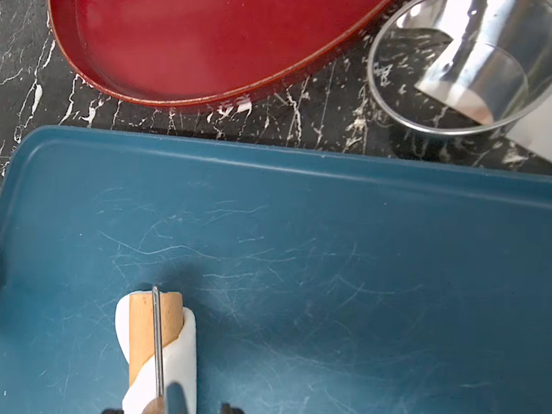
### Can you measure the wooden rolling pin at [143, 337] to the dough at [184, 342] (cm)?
Around 2.3 cm

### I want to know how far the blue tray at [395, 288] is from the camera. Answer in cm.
Around 19.5 cm

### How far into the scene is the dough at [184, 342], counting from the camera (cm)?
Around 17.4 cm

